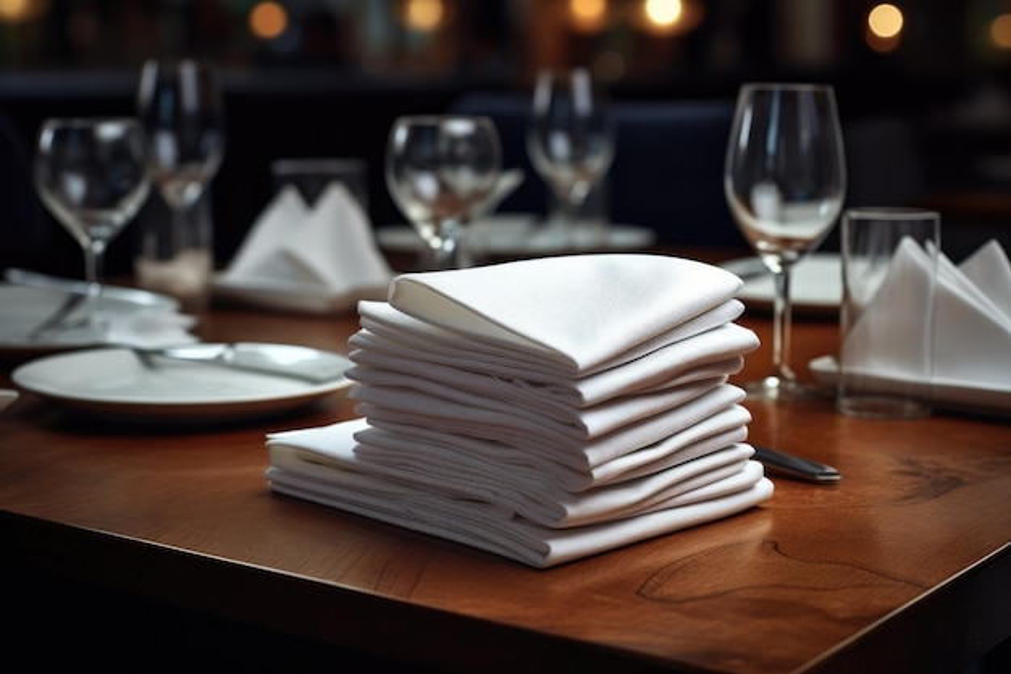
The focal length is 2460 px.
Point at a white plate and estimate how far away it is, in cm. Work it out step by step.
Pixel: (162, 387)
Opposite edges: (13, 377), (346, 387)
Size in the image = √((346 − 13)² + (387 − 377)²) = 333 px
Real size ≈ 21.7 cm
Depth = focal length × real size / size in the image = 2460 × 21.7 / 333 = 160.3 cm
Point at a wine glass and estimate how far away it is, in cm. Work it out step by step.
Pixel: (785, 194)
Opposite edges: (779, 398), (788, 84)
Size in the image = √((788 − 779)² + (398 − 84)²) = 314 px
Real size ≈ 20.7 cm
Depth = focal length × real size / size in the image = 2460 × 20.7 / 314 = 162.2 cm
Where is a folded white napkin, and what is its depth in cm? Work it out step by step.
Pixel: (475, 518)
Opposite edges: (267, 474), (766, 498)
Size in the image = √((766 − 267)² + (498 − 474)²) = 500 px
Real size ≈ 27.0 cm
Depth = focal length × real size / size in the image = 2460 × 27.0 / 500 = 132.8 cm
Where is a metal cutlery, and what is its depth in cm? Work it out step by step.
Pixel: (255, 359)
Opposite edges: (131, 349), (349, 366)
Size in the image = √((349 − 131)² + (366 − 349)²) = 219 px
Real size ≈ 14.8 cm
Depth = focal length × real size / size in the image = 2460 × 14.8 / 219 = 166.2 cm
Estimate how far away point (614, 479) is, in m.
1.282
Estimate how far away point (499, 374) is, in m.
1.290
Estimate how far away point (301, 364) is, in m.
1.652
